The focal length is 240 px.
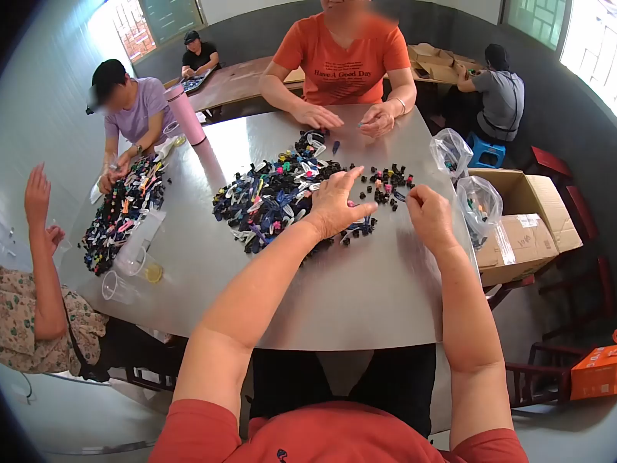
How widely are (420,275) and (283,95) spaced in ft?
2.023

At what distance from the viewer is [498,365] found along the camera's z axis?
0.225 metres

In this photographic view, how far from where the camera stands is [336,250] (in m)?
0.439

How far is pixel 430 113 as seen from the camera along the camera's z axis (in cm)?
176.7

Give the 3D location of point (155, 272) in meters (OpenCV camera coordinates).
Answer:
(-0.363, 0.094, 0.468)

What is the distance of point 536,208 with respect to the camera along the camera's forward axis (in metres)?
0.466

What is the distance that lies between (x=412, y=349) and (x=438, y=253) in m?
0.292

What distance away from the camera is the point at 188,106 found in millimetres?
600

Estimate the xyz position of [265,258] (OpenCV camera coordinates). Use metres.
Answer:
(-0.058, 0.036, 0.321)

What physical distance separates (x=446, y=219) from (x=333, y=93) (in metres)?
0.646

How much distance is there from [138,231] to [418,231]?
2.265ft

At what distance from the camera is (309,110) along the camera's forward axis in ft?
1.945

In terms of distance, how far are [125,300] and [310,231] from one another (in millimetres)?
553

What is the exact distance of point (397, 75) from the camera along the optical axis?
0.625 m

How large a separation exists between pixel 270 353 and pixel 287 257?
0.322m

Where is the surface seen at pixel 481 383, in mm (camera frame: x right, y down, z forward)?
(238, 216, 214)

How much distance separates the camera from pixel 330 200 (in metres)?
0.378

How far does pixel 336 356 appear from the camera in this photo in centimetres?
53.4
